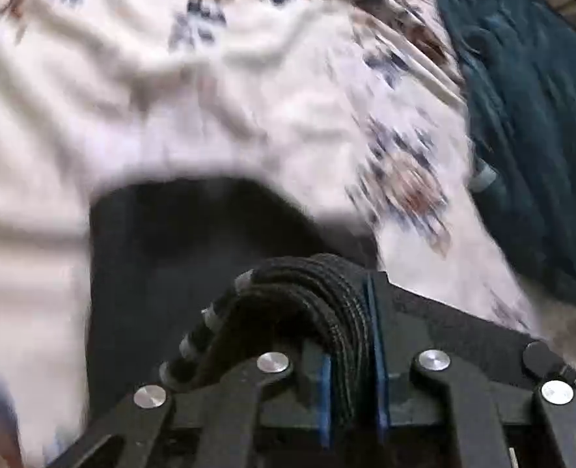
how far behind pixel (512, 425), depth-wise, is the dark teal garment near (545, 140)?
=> The dark teal garment near (545, 140) sits 23.1 inches further back.
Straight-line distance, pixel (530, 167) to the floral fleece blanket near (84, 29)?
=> Roughly 29.3 inches in a straight line.
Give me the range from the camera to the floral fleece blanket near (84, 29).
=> The floral fleece blanket near (84, 29) sits about 11.0 inches away.
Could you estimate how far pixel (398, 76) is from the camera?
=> Looks like 22.8 inches.
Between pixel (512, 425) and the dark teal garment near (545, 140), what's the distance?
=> Looks like 30.5 inches.
